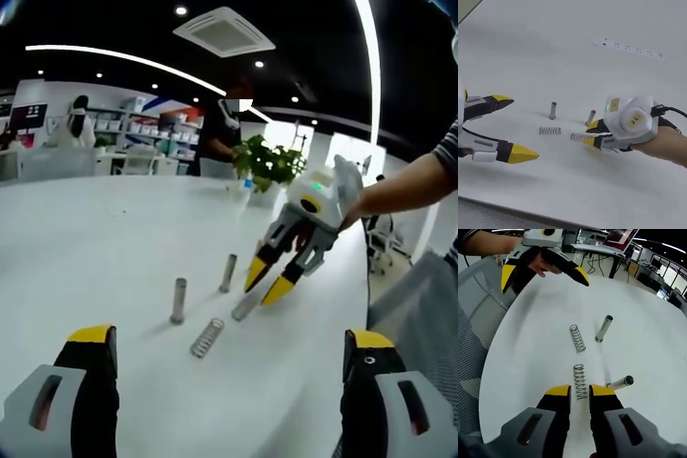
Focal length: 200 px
Prompt: How far is the potted plant seen at x=268, y=162 from where the picture was taken?
Options: 0.443m | 0.879m
Response: 0.879m

Prompt: Depth to point x=100, y=131, please.
Options: 5.658m | 3.454m
Response: 3.454m

Prompt: Order point x=152, y=118 and point x=198, y=378 by distance to the camera: which is closest?
Options: point x=152, y=118 | point x=198, y=378
Response: point x=198, y=378

Prompt: What's the distance to point x=156, y=299 from the camera position?
Options: 0.057m | 0.236m | 0.116m
Response: 0.236m

Prompt: Which is closer to the camera if you compare point x=262, y=124 and point x=239, y=154?
Options: point x=262, y=124 | point x=239, y=154
Response: point x=239, y=154

